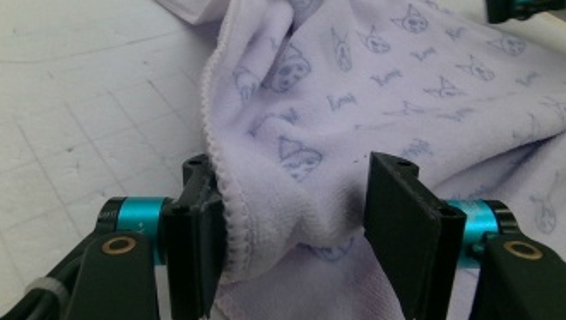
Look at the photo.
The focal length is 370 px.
[request] How far away does the spot at pixel 366,250 sit from the point where this was shot?
[reply] Roughly 123 mm from the viewpoint.
[request] How far away does the spot at pixel 158,178 sit from the point where this was shot?
[reply] Roughly 142 mm from the viewpoint.
[request] How far away does the spot at pixel 298,238 sit from the point where this was shot?
[reply] Roughly 99 mm from the viewpoint.
[request] How far away does the spot at pixel 88,170 sit from the point where this was shot?
[reply] Roughly 136 mm from the viewpoint.
[request] How far away does the spot at pixel 272,108 sit from the point where this was shot?
[reply] Roughly 167 mm from the viewpoint.
